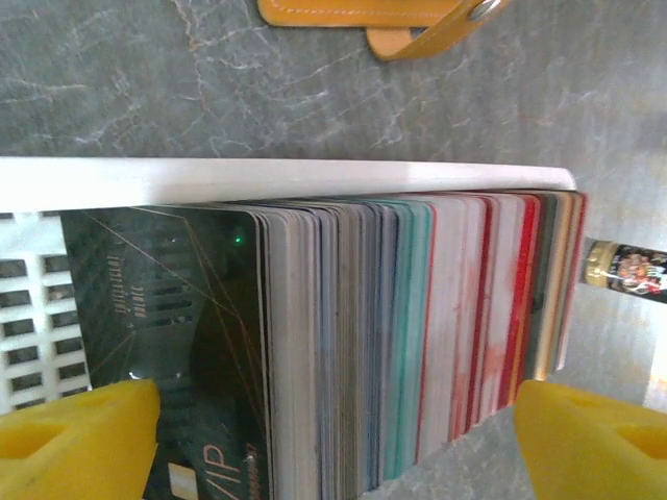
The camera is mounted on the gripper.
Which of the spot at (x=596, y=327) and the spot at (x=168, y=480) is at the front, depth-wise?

The spot at (x=168, y=480)

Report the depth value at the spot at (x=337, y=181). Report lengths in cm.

10.1 cm

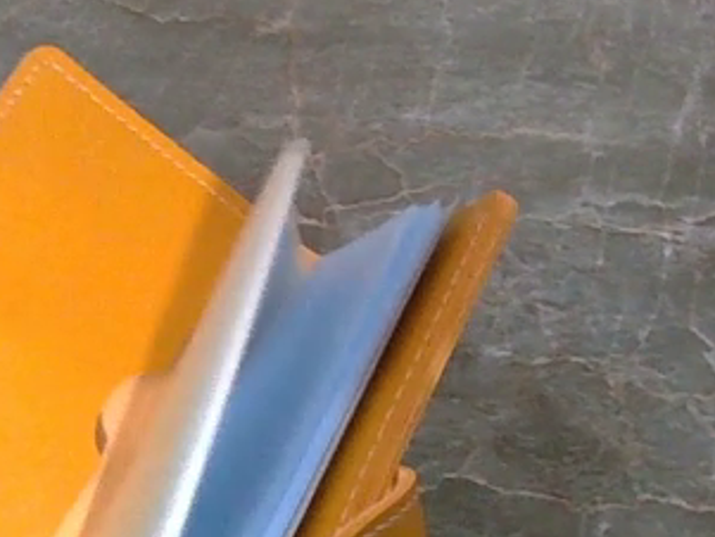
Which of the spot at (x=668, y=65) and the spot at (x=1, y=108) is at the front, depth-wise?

The spot at (x=1, y=108)

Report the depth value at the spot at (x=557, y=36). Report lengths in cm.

21.8 cm

